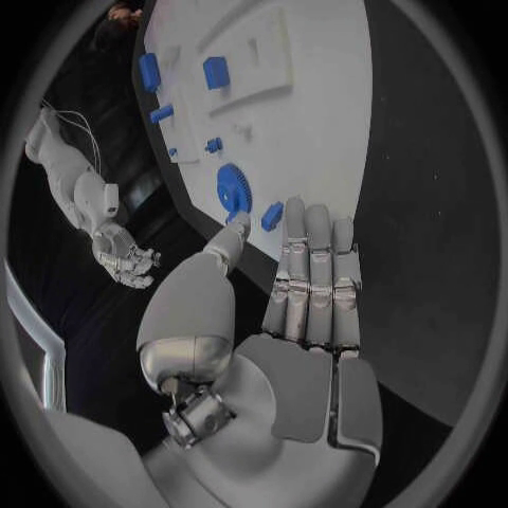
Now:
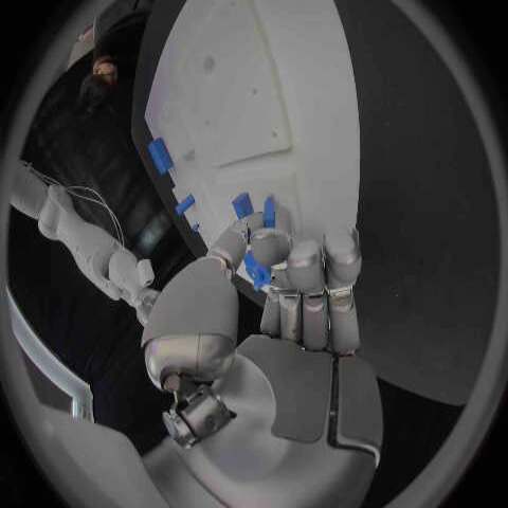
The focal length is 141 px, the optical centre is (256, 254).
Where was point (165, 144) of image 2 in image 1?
[157, 60]
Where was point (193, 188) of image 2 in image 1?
[174, 99]
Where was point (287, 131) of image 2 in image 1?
moved
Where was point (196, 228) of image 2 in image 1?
[173, 152]
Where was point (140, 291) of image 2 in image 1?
[102, 221]
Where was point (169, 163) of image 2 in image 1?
[157, 80]
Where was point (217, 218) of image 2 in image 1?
[194, 129]
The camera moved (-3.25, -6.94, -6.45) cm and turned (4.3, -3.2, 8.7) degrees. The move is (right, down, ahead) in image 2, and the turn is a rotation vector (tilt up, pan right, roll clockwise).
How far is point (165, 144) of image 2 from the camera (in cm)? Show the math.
Same point in image 1: (157, 60)
Lens distortion: too large to triangulate
Depth by eye ≈ 22.3 cm
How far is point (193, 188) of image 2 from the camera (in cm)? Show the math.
Same point in image 1: (174, 99)
Lens distortion: too large to triangulate
Depth by eye ≈ 23.2 cm
